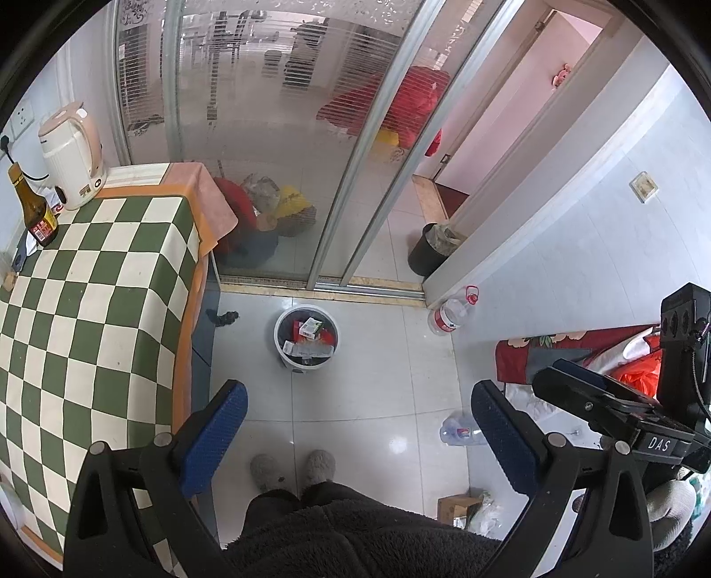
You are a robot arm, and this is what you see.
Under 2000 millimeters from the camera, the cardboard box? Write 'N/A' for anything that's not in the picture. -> Yes.
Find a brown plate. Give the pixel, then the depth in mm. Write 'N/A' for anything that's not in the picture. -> N/A
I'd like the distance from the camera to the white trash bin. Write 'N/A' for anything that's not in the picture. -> 996 millimeters.
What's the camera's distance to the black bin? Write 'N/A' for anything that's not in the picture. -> 1448 millimeters.
